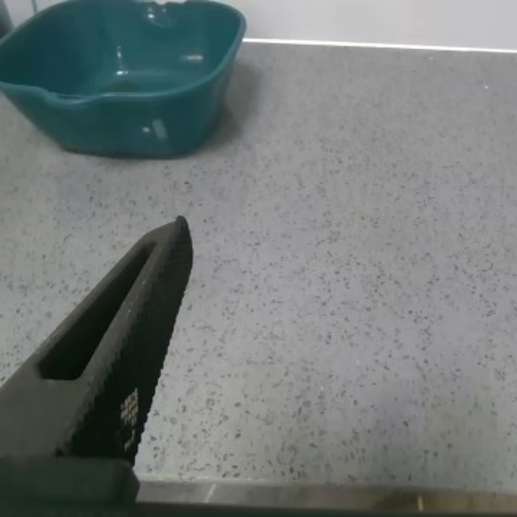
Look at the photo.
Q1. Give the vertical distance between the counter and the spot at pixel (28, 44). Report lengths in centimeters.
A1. 6.9 cm

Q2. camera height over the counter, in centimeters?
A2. 25.4 cm

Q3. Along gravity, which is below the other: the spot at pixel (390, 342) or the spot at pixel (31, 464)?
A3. The spot at pixel (390, 342)

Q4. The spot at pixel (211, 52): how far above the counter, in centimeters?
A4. 3.4 cm

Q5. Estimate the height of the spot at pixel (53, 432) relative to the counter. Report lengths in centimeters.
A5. 19.0 cm

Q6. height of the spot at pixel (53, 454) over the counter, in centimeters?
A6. 19.1 cm

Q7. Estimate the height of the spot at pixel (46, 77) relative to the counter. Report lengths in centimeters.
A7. 4.0 cm

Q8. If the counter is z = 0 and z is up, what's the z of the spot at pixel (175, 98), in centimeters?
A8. 6.9 cm

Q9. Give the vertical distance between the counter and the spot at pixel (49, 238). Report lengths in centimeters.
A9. 0.0 cm

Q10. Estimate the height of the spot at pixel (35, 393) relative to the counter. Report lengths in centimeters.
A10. 18.8 cm

